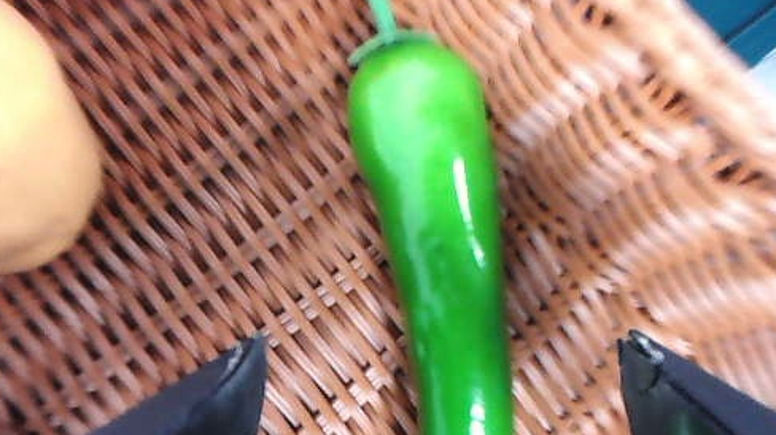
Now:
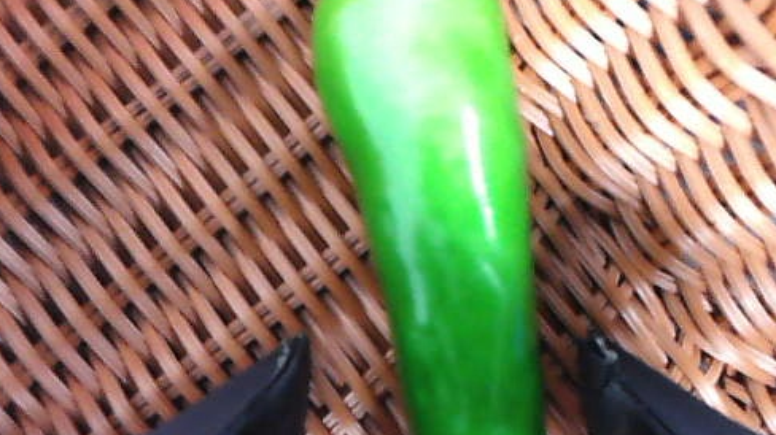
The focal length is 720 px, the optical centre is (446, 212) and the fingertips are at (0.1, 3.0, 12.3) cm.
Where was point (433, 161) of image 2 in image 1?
[431, 190]
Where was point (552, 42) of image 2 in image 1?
[517, 110]
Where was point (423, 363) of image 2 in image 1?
[425, 331]
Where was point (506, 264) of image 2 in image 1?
[482, 261]
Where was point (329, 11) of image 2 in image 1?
[360, 87]
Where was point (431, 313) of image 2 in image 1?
[430, 295]
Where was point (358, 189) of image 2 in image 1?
[378, 210]
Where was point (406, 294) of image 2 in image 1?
[412, 282]
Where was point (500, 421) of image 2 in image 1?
[478, 369]
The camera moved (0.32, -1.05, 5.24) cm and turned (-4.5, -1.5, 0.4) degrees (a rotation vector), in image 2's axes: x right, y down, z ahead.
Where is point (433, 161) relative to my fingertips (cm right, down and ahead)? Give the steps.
Match in image 1: (431, 190)
Lens distortion: small
With the camera's turn undone = (431, 190) rotated by (4.5, 1.5, -0.4) degrees = (449, 133)
Parallax in y = 133 - 161 = -28 px
Pixels from centre = 133 - 212 = -79 px
Depth = (focal length × move down - pixels from centre × move ahead) / parallax = (720 × (-1.05) - (-79) × 5.24) / (-28) = (-756 - (-413.96)) / (-28) = -342.04 / (-28) = 12.2 cm
Right of the camera = (x - centre x) × depth / focal length = (433 - 446) × 12.2 / 720 = -0.2 cm
Down from the camera = (y - centre y) × depth / focal length = (161 - 212) × 12.2 / 720 = -0.9 cm
From the fingertips = (right, down, depth) - fingertips = (-0.2, -0.9, 12.2) - (0.1, 3.0, 12.3) = (-0.3, -3.9, -0.1) cm
If I closed now, would that point be between the fingertips? no
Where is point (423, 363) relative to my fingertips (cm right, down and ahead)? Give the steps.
Match in image 1: (425, 331)
Lens distortion: small
With the camera's turn undone = (425, 331) rotated by (4.5, 1.5, -0.4) degrees = (445, 274)
Parallax in y = 274 - 363 = -89 px
Pixels from centre = 274 - 212 = 62 px
Depth = (focal length × move down - pixels from centre × move ahead) / parallax = (720 × (-1.05) - 62 × 5.24) / (-89) = (-756 - 324.88) / (-89) = -1080.88 / (-89) = 12.1 cm
Right of the camera = (x - centre x) × depth / focal length = (423 - 446) × 12.1 / 720 = -0.4 cm
Down from the camera = (y - centre y) × depth / focal length = (363 - 212) × 12.1 / 720 = 2.5 cm
From the fingertips = (right, down, depth) - fingertips = (-0.4, 2.5, 12.1) - (0.1, 3.0, 12.3) = (-0.5, -0.5, -0.2) cm
If I closed now, would that point be between the fingertips? yes
